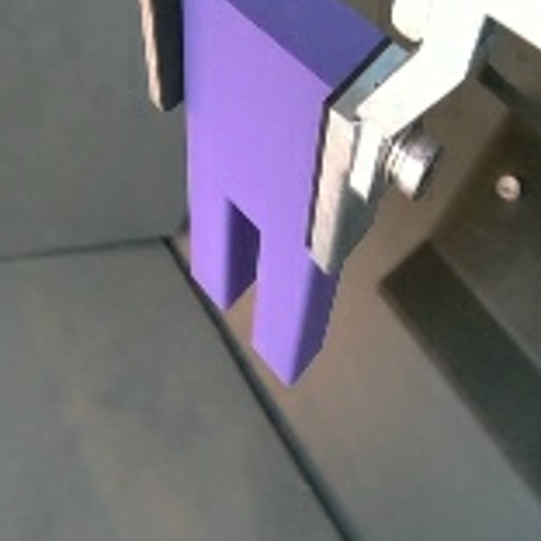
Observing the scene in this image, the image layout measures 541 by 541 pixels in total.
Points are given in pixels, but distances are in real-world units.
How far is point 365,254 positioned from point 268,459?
0.13 m

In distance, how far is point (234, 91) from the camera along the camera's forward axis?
0.14m

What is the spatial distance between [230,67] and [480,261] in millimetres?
221

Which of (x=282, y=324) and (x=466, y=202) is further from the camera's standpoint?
(x=466, y=202)

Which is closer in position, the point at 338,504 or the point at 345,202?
the point at 345,202

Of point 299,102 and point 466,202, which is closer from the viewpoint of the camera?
point 299,102

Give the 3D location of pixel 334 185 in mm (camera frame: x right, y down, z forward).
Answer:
(13, -13, 115)

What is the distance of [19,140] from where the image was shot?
41.4 centimetres

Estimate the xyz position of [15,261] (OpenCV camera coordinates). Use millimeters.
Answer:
(-221, -6, 454)

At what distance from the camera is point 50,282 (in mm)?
443

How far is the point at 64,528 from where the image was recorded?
36.6 cm

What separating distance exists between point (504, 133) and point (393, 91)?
0.746 feet

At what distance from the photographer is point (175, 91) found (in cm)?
15.3

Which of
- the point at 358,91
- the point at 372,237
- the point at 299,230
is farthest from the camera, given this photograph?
the point at 372,237

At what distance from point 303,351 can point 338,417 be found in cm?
20.3

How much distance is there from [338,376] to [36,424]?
22.5 centimetres

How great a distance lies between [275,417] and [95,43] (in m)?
0.24

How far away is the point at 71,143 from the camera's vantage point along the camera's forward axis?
0.42m

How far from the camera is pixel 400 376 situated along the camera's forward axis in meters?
0.35

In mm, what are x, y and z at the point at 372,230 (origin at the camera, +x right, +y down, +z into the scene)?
(65, -19, 355)

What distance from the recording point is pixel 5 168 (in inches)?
16.68

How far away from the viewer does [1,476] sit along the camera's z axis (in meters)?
0.38

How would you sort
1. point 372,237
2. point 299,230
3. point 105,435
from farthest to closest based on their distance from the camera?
1. point 105,435
2. point 372,237
3. point 299,230
